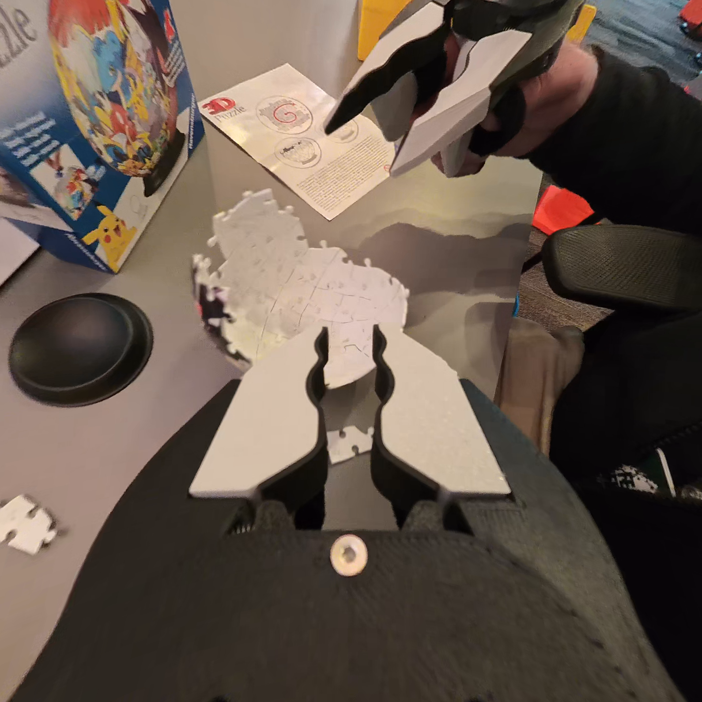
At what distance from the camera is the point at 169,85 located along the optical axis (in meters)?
0.250

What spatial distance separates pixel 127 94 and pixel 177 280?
0.431 ft

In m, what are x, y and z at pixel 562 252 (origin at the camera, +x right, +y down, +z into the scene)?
(0.185, -0.086, 0.258)

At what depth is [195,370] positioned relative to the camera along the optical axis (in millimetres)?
231

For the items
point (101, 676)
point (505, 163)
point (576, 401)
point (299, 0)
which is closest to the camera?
point (101, 676)

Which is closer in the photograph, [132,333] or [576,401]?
[132,333]

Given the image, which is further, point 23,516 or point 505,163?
point 505,163

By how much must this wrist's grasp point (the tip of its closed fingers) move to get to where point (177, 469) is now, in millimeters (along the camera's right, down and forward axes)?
(-40, 37, -76)

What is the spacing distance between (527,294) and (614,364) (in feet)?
3.728

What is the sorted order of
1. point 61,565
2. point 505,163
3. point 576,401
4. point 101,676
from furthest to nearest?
point 505,163, point 576,401, point 61,565, point 101,676

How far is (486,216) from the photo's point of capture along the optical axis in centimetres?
34.4

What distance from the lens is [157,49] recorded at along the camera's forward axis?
0.228 meters

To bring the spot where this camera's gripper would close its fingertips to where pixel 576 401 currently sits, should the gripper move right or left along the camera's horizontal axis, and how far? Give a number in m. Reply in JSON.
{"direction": "right", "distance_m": 0.201}

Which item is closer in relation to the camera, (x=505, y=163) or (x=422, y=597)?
(x=422, y=597)

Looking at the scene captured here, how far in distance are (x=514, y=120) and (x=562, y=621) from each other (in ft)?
0.798

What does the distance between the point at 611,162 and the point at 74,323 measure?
1.482 feet

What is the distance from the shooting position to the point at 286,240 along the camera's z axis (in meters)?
0.201

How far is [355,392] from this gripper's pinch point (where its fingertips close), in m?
0.113

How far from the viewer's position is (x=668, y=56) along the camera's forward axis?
2304 mm

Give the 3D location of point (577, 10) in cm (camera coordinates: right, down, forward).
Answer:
(12.5, -18.9, 16.3)

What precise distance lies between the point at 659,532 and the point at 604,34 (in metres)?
3.710

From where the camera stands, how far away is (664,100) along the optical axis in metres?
0.233

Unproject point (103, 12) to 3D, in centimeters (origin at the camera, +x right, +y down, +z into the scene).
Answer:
(-15.3, -20.9, 18.2)

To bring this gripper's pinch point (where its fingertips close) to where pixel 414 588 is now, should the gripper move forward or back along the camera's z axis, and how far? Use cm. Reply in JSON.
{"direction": "back", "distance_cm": 9.8}

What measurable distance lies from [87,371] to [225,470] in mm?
211

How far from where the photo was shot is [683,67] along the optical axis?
2282mm

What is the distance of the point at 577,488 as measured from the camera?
22.1 centimetres
